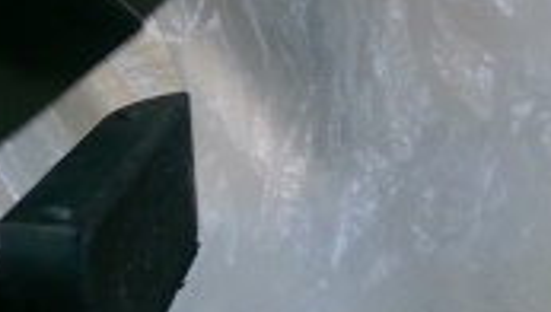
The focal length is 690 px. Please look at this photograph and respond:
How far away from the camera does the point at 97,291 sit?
7.3cm

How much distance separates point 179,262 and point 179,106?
21 mm

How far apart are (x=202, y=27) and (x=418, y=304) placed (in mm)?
111

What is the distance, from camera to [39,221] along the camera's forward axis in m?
0.071

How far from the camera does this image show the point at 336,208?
0.206m

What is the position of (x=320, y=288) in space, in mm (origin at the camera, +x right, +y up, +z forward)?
(14, -38, 203)

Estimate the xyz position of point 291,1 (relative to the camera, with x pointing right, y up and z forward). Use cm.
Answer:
(0.6, 5.0, 21.9)

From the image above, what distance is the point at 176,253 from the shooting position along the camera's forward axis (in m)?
0.096

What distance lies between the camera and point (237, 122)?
0.726ft

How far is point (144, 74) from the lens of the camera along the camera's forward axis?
0.233 m

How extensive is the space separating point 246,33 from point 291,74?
2.1 cm

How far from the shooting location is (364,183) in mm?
203

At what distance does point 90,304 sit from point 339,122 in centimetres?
14.2

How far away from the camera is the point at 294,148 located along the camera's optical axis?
0.214 m

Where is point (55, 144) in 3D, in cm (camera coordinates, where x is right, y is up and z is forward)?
(-7.0, 0.4, 23.7)

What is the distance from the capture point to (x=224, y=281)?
8.34 inches
